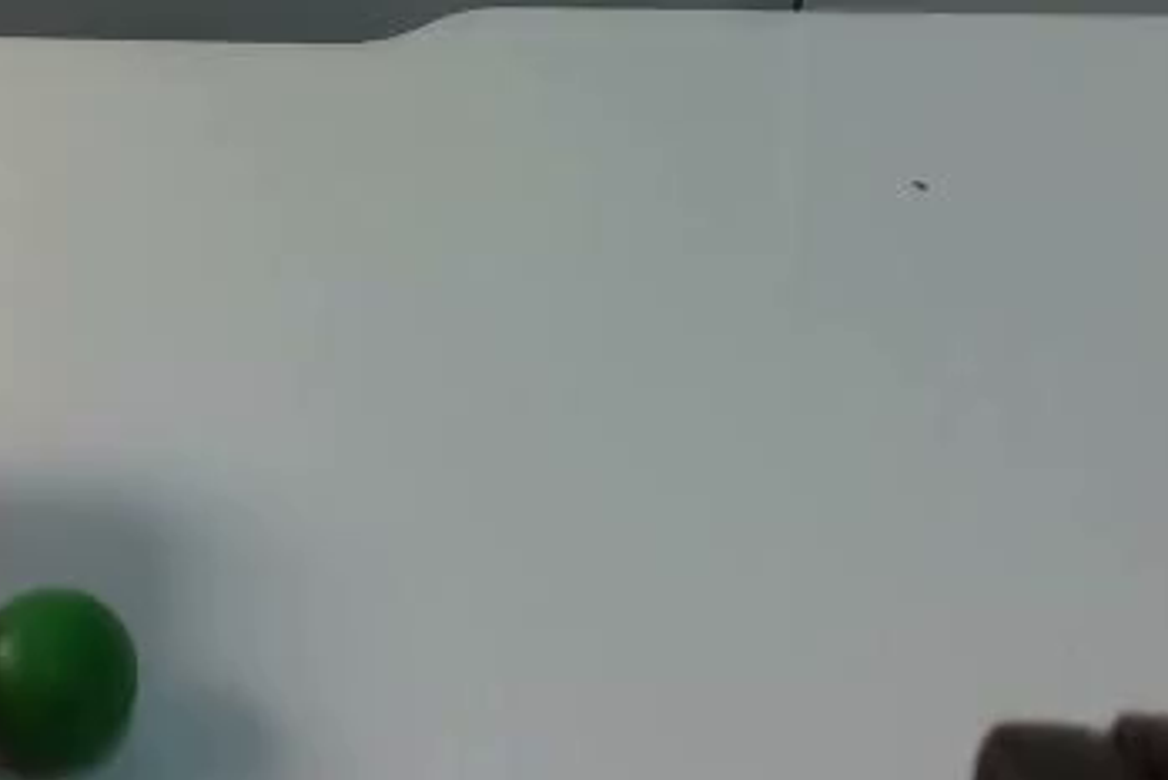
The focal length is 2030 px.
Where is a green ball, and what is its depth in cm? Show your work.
Position in the image: (48, 671)
Opposite edges: (50, 590), (50, 774)
Span in the image = 774 - 590 = 184 px
Physical span: about 4.5 cm
Distance from the camera = focal length * physical span / span in the image = 2030 * 4.5 / 184 = 49.6 cm
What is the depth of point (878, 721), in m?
0.52
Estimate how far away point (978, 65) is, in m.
0.76
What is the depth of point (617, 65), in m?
0.77
